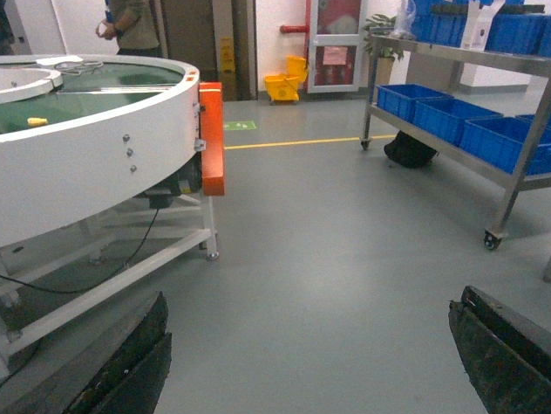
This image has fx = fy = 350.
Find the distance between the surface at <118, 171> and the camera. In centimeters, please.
Somewhere near 96 cm.
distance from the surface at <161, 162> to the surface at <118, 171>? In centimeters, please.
That's roughly 17 cm.
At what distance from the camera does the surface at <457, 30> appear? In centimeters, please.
Estimated at 202 cm.
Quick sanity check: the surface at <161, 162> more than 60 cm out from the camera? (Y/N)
Y
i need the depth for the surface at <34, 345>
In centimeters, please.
Around 130 cm.
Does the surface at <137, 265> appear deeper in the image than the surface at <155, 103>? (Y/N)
Y
